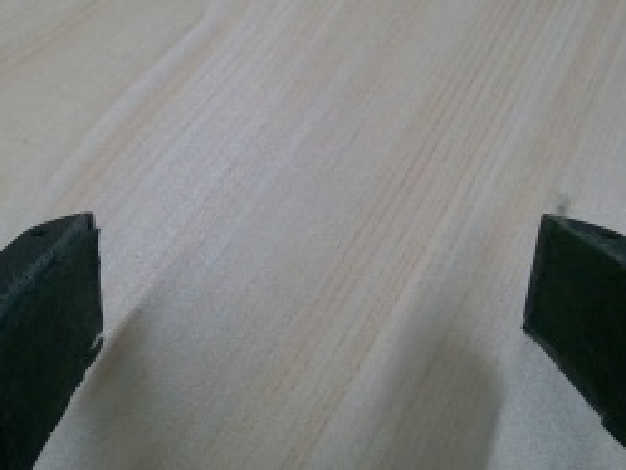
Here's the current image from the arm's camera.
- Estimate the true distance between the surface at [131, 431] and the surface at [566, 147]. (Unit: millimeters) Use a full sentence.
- The distance from the surface at [131, 431] to the surface at [566, 147] is 121 mm.
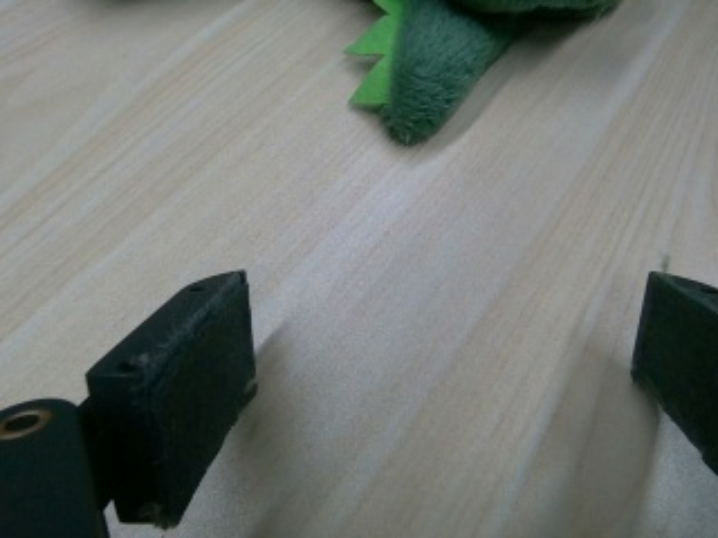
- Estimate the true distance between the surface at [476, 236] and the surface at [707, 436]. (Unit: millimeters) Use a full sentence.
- The distance from the surface at [476, 236] to the surface at [707, 436] is 63 mm.
